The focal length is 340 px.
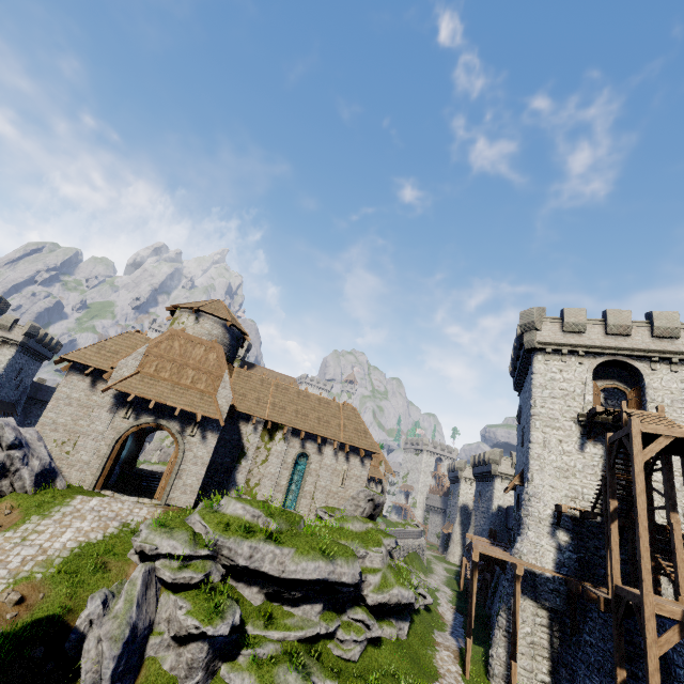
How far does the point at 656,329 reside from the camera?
22.5m

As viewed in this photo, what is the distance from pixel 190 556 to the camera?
41.8 feet

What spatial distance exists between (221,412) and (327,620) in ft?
38.2

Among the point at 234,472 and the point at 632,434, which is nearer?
the point at 632,434

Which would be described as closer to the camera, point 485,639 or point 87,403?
point 87,403

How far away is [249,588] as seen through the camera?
45.4ft

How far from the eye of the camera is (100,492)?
674 inches

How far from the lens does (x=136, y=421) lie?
18234 mm

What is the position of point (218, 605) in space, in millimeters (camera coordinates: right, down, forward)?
(-4230, 9027, 11719)

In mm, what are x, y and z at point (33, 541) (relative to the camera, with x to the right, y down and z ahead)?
(-10826, 6998, 12008)

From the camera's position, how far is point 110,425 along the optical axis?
17.9 m

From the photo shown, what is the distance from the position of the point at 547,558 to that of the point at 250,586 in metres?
16.6

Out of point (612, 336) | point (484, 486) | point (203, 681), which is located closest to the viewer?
point (203, 681)

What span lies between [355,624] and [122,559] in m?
10.6

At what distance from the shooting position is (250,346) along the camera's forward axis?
66.9 meters

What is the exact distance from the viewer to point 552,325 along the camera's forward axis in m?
25.2

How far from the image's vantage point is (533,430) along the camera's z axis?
23.2 m

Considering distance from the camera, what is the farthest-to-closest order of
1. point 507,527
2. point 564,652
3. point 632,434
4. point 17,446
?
point 507,527
point 564,652
point 17,446
point 632,434

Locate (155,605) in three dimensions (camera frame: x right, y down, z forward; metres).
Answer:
(-6.43, 9.08, 11.79)

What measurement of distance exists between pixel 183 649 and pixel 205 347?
14.1 meters

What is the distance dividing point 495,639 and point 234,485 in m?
17.2

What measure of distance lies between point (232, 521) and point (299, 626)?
510 centimetres

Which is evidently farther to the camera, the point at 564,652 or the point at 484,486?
the point at 484,486
